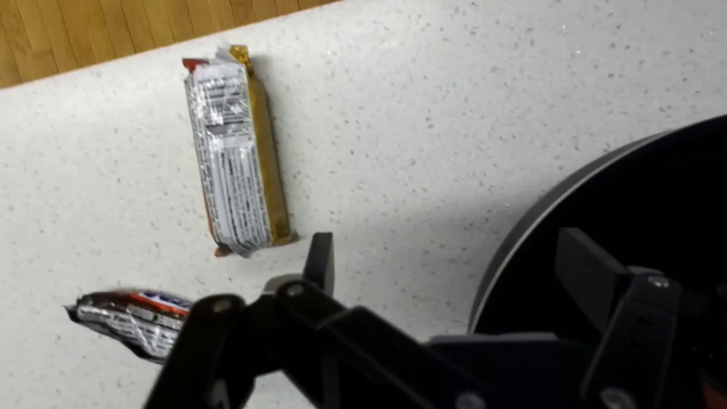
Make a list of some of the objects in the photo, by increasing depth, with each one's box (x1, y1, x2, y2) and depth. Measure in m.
- black pot: [469, 116, 727, 341], 0.233 m
- brown candy bar wrapper: [183, 45, 294, 256], 0.234 m
- brown candy bar wrapper: [66, 290, 193, 363], 0.260 m

